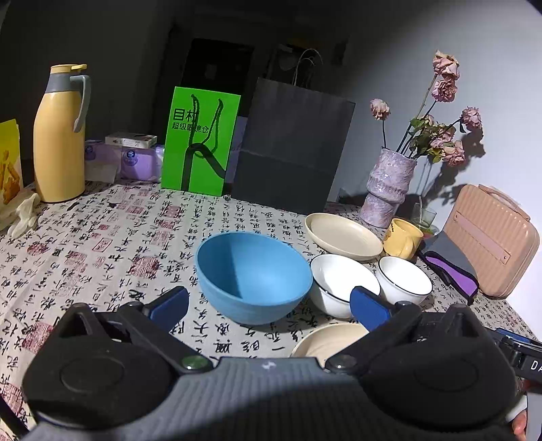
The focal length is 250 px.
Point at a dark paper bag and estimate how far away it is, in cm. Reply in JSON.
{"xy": [291, 146], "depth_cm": 64.7}
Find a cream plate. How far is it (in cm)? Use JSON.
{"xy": [342, 236], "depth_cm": 64.7}
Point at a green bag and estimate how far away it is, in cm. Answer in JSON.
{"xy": [200, 142], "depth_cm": 62.9}
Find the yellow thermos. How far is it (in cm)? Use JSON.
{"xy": [61, 136], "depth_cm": 39.3}
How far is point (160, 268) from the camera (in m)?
0.377
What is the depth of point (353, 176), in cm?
172.5
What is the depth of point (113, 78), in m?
2.101
